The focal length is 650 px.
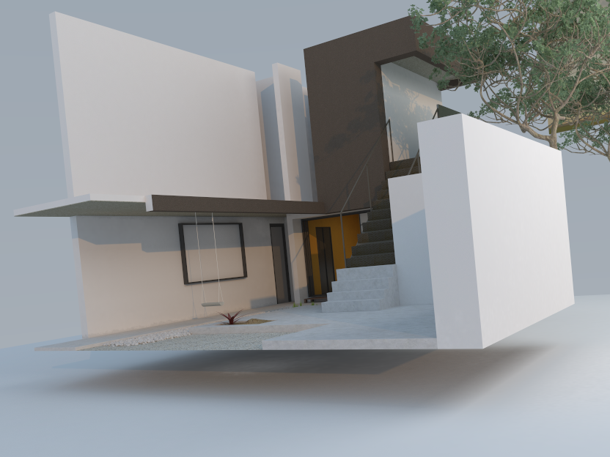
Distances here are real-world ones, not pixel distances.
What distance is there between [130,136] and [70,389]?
5.11 metres

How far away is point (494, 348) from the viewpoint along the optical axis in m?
10.2

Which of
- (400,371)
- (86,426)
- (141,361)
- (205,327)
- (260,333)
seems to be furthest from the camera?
(141,361)

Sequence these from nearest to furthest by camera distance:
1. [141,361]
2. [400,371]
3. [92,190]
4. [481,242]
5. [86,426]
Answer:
[481,242] → [86,426] → [400,371] → [92,190] → [141,361]

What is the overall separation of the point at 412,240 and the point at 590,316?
4710 millimetres

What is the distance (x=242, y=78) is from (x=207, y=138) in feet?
7.01

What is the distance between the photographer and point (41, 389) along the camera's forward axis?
10.5 metres

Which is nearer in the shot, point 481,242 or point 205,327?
point 481,242

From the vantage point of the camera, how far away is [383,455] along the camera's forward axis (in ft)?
17.3

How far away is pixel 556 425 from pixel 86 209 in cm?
803

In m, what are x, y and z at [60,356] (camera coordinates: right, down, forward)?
(-5.80, 3.04, 15.35)

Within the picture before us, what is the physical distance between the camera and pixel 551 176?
9.31 meters

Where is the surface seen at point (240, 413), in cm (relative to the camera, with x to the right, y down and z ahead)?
(-75, 214, 738)

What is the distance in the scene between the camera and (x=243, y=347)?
837 cm

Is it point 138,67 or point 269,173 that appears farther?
point 269,173

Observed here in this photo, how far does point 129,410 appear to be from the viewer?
818 centimetres

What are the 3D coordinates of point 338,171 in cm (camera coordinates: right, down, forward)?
(75, -127, 1452)

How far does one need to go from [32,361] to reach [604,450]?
43.4 ft

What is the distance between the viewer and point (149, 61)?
533 inches

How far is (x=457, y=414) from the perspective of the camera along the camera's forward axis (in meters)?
6.37

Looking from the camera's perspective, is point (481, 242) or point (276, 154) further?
point (276, 154)

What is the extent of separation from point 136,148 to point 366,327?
6.82m

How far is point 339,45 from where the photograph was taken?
47.5ft
